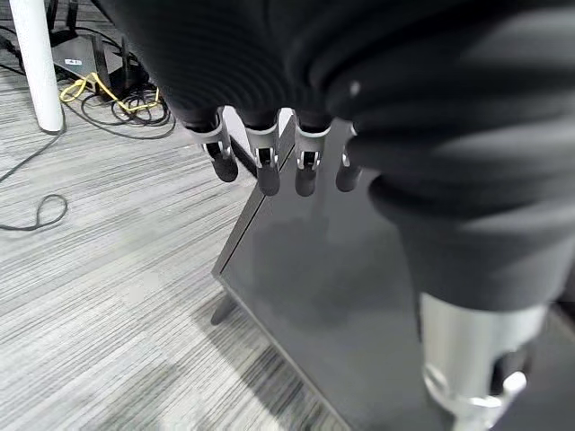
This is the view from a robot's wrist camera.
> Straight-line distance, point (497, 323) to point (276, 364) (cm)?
61 centimetres
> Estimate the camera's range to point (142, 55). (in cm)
7 centimetres
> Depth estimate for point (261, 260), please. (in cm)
35 centimetres
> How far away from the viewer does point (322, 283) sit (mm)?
301 millimetres
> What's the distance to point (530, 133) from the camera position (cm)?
5 centimetres
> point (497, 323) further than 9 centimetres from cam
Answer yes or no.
no
